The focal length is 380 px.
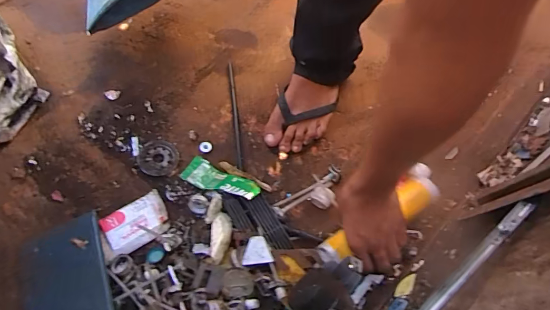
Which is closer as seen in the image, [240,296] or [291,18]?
[240,296]

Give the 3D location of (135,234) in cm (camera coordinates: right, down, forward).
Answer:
(-20.8, 11.9, 56.1)

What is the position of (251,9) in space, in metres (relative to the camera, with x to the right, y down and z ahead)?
(-0.050, -0.305, 0.791)

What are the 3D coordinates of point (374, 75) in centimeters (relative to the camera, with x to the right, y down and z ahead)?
(19.5, -15.6, 73.7)

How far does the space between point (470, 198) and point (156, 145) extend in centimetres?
52.2

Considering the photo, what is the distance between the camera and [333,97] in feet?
2.191

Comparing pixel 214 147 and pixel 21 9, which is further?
pixel 21 9

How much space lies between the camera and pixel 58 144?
0.621 m

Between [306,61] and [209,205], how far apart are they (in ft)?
0.918

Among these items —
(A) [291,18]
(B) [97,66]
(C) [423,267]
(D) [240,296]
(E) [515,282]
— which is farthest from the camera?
(A) [291,18]

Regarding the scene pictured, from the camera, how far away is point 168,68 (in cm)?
71.7

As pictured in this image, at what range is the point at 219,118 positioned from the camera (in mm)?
681

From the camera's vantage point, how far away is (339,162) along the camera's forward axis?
2.176 ft

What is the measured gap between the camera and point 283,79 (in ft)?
2.374

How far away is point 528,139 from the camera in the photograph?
65.0cm

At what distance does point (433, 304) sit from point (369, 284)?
0.380 feet

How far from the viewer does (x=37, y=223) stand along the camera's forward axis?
557 millimetres

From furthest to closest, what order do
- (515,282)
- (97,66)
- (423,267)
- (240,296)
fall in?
1. (97,66)
2. (423,267)
3. (240,296)
4. (515,282)

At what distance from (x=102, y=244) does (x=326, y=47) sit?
434 millimetres

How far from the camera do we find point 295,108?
2.126 ft

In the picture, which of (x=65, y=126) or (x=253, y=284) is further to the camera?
(x=65, y=126)

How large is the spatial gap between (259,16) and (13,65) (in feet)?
1.492

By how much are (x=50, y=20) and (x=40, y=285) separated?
1.704 feet
